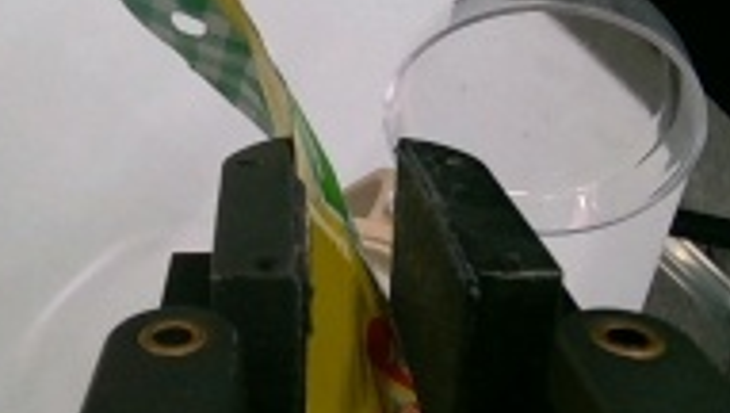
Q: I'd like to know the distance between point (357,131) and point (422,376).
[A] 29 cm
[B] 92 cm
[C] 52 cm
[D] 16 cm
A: A
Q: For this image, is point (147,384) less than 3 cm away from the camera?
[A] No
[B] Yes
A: A
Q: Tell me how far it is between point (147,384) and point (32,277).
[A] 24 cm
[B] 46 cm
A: A
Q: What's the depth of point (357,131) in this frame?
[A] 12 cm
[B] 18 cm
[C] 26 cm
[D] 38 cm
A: D
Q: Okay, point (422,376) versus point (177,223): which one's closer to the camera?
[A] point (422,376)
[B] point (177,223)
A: A
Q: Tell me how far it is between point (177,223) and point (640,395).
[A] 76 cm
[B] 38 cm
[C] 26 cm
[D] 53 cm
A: C
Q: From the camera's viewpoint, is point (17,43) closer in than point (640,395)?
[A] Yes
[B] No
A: B
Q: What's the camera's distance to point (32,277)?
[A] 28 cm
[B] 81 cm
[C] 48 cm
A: A
